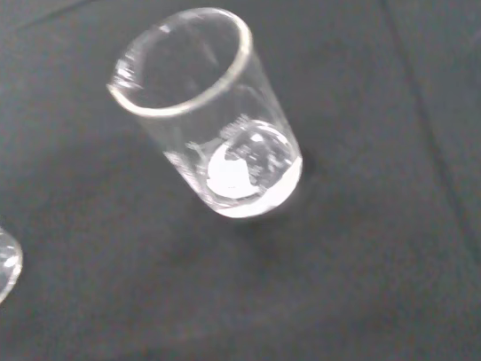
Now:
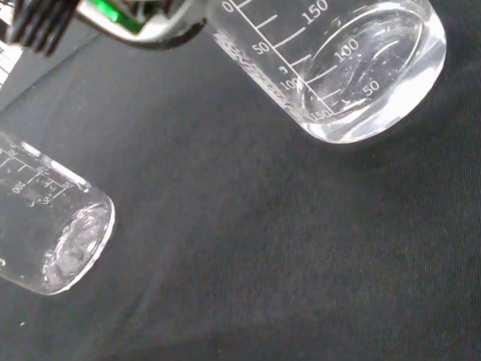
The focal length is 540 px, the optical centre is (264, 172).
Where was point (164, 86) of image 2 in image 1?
[49, 134]
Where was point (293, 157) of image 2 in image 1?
[194, 221]
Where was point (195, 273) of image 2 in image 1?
[121, 306]
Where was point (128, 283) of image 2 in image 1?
[51, 313]
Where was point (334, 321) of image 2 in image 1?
[239, 337]
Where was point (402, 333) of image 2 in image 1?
[283, 342]
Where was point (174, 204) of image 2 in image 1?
[87, 248]
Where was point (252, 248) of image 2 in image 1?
[170, 288]
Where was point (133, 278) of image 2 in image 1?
[56, 309]
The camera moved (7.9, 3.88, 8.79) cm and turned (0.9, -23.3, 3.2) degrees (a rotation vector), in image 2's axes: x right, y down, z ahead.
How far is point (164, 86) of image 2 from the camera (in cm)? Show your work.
Match in image 1: (49, 134)
Lens distortion: small
Corrected for the turn = (49, 134) rotated by (-0.9, 23.3, -3.2) degrees = (278, 150)
Shift in x = 278 − 164 = 114 px
Pixels from centre = 278 − 264 = 14 px
Depth = (focal length × move right − pixels from centre × move ahead) / shift = (540 × 7.9 − 14 × 8.79) / 114 = (4266 − 123.06) / 114 = 4142.94 / 114 = 36.3 cm
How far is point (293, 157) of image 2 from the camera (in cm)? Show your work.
Match in image 1: (194, 221)
Lens distortion: small
Corrected for the turn = (194, 221) rotated by (-0.9, 23.3, -3.2) degrees = (421, 229)
Shift in x = 421 − 293 = 128 px
Pixels from centre = 421 − 264 = 157 px
Depth = (focal length × move right − pixels from centre × move ahead) / shift = (540 × 7.9 − 157 × 8.79) / 128 = (4266 − 1380.03) / 128 = 2885.97 / 128 = 22.5 cm
